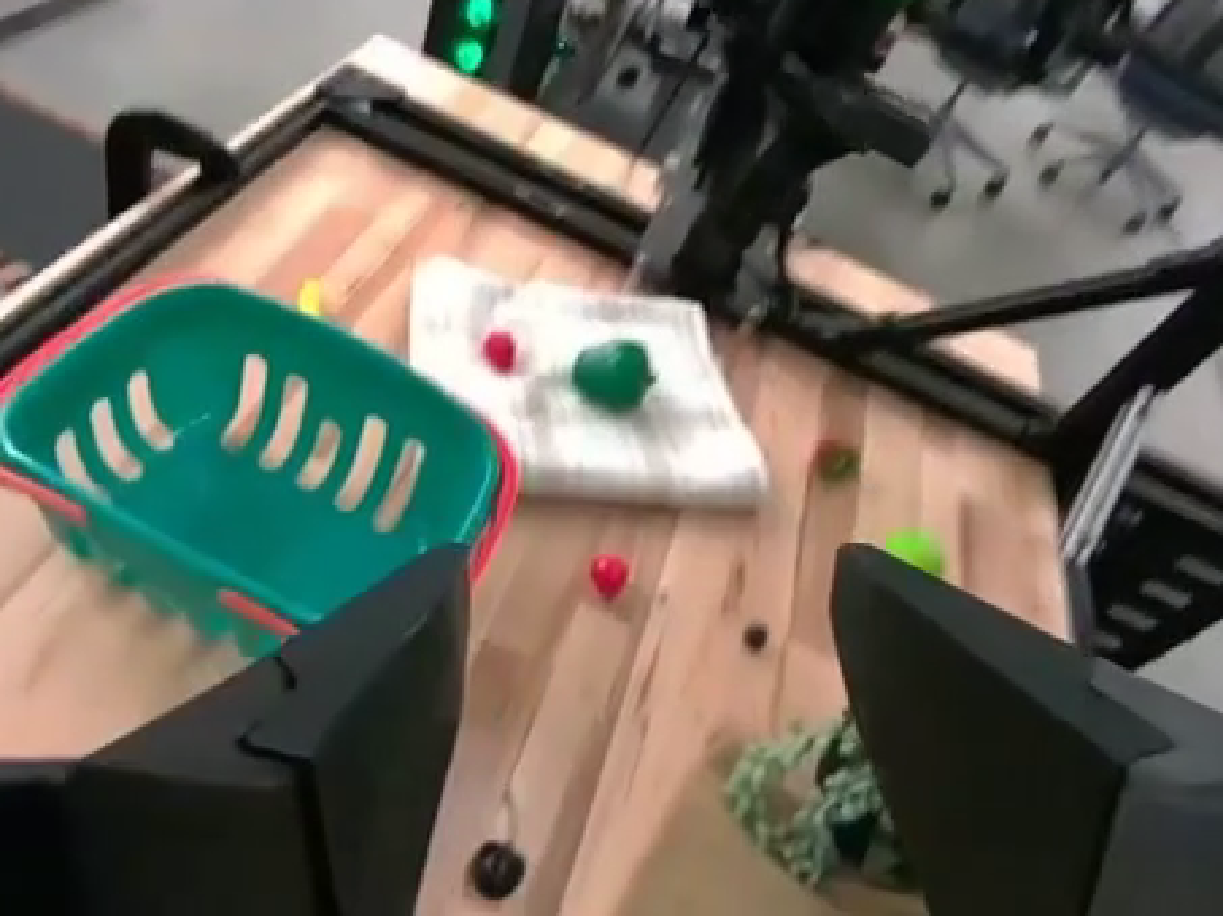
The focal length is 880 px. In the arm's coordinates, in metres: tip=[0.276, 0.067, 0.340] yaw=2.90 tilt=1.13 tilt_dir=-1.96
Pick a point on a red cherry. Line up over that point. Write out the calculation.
Red cherry: at (611, 574)
Spot straight below the gripper: below the image
Error right in the image ≈ 0.114 m
Error up in the image ≈ 0.254 m
Image right, in the arm's axes = (cos(yaw), sin(yaw)) = (cos(2.90), sin(2.90)) = (-0.971, 0.239)
Image up, in the arm's axes = (-sin(yaw), cos(yaw)) = (-0.239, -0.971)
Move = error right * image right + error up * image up = 0.114 * (-0.971, 0.239) + 0.254 * (-0.239, -0.971) = (-0.171, -0.219) m
Goal = tip + move = (0.276, 0.067) + (-0.171, -0.219) = (0.105, -0.152) m
Distance to move = sqrt((-0.171)^2 + (-0.219)^2) = 0.278 m
Lined up before moving (within 0.02 m)? 0.278 >= 0.02, so no
